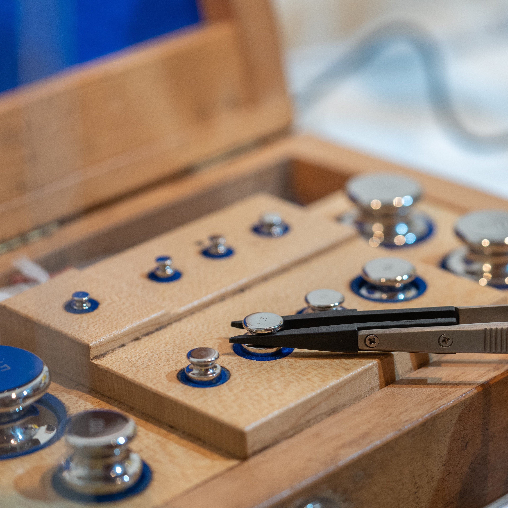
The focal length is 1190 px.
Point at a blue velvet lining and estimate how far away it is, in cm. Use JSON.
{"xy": [104, 497], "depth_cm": 30.3}
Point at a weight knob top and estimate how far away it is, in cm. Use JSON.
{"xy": [383, 193], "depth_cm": 42.7}
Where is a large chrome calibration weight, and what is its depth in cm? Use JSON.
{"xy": [387, 210], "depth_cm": 42.4}
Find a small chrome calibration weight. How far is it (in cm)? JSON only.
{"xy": [100, 455], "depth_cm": 29.9}
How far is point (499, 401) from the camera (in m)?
0.347
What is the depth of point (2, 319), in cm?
36.1
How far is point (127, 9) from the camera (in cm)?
46.2
